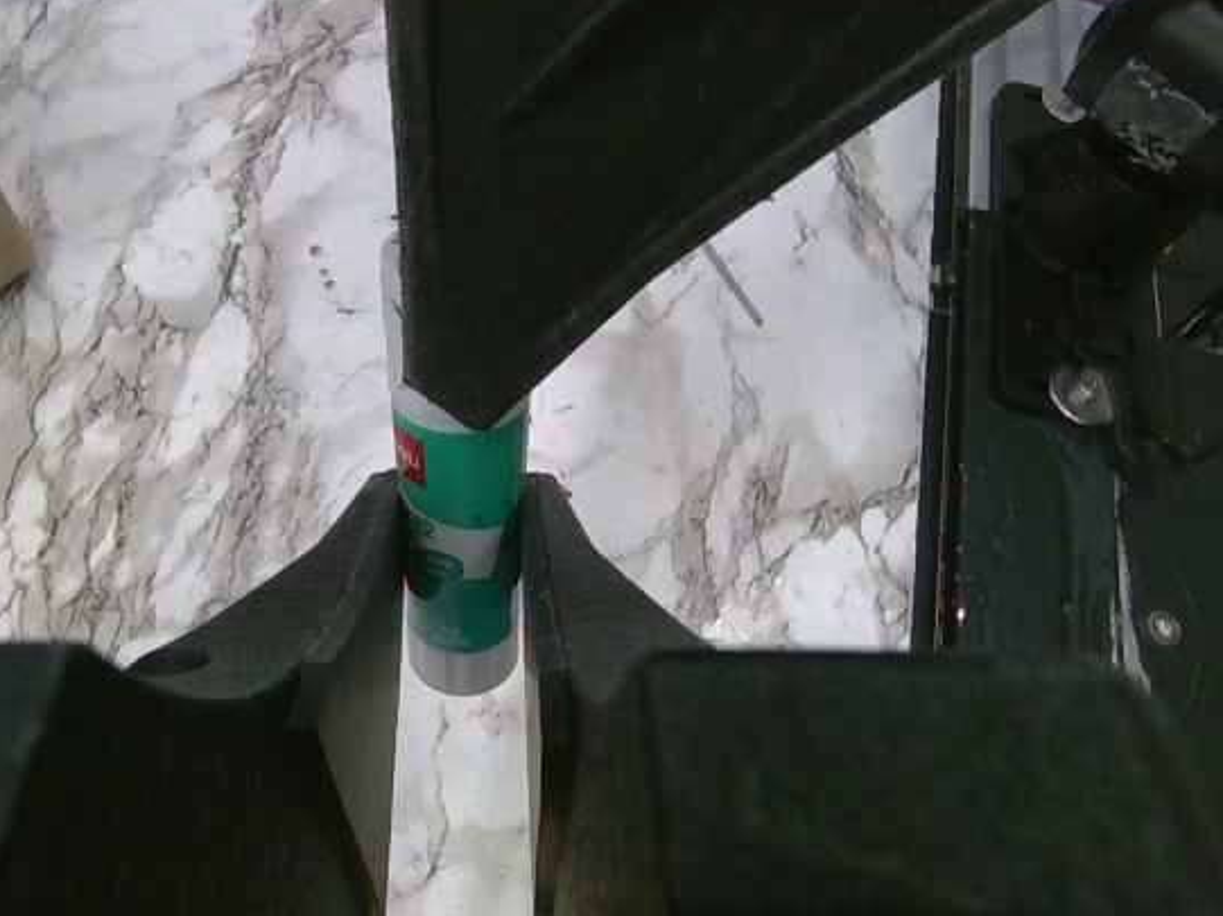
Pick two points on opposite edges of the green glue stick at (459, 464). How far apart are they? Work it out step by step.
True span ≈ 1.8 cm
Endpoints: (397, 469), (526, 459)
Span in pixels = √((526 - 397)² + (469 - 459)²) = 129 px
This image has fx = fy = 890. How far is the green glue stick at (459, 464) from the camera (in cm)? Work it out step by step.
Depth = focal length × true span / span in pixels = 890 × 1.8 / 129 = 12.4 cm
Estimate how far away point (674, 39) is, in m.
0.083
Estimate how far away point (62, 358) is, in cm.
36.8
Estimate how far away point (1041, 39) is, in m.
0.495
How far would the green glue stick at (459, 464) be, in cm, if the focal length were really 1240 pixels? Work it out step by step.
Depth = focal length × true span / span in pixels = 1240 × 1.8 / 129 = 17.3 cm
